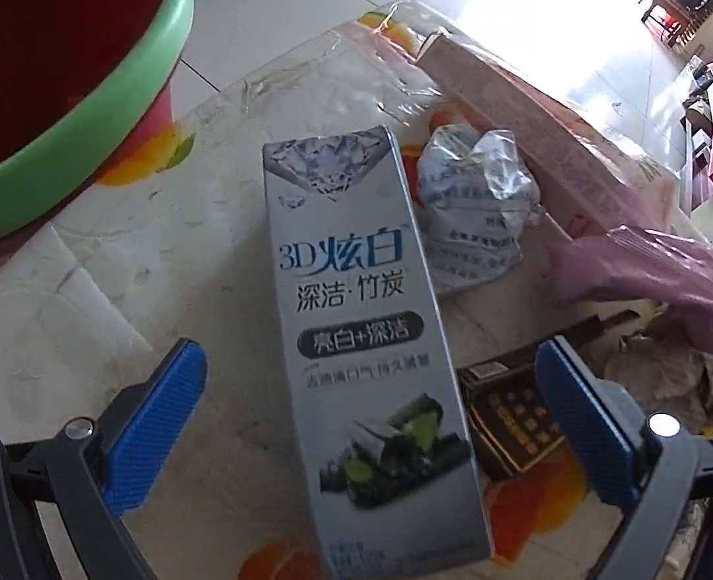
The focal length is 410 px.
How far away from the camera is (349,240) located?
0.409 ft

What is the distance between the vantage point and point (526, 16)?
1209 millimetres

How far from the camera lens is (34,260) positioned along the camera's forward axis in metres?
0.131

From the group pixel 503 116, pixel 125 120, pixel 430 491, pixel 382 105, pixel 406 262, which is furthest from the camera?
pixel 382 105

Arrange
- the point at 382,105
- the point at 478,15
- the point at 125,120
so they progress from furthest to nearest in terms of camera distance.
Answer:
the point at 478,15
the point at 382,105
the point at 125,120

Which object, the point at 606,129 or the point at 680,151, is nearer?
the point at 606,129

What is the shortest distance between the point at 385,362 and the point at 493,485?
0.085m

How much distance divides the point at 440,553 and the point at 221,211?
14.8cm

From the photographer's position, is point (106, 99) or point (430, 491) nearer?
point (430, 491)

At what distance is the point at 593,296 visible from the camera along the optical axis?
145 millimetres

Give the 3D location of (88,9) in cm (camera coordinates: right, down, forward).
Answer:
(-21.6, -20.5, 20.7)

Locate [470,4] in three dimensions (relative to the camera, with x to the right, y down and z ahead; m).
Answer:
(0.399, -0.979, 1.117)

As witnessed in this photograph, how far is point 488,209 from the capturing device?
134mm

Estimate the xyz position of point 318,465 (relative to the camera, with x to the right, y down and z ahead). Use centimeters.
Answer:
(-1.0, 4.7, 10.2)

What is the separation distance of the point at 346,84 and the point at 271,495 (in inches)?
7.95

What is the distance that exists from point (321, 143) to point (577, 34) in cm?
181.0

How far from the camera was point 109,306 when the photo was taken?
136 millimetres

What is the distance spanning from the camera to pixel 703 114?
40.33 inches

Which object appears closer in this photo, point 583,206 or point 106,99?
point 106,99

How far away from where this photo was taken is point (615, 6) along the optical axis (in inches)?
67.64

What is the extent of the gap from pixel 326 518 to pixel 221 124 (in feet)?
0.556

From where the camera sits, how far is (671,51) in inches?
68.25
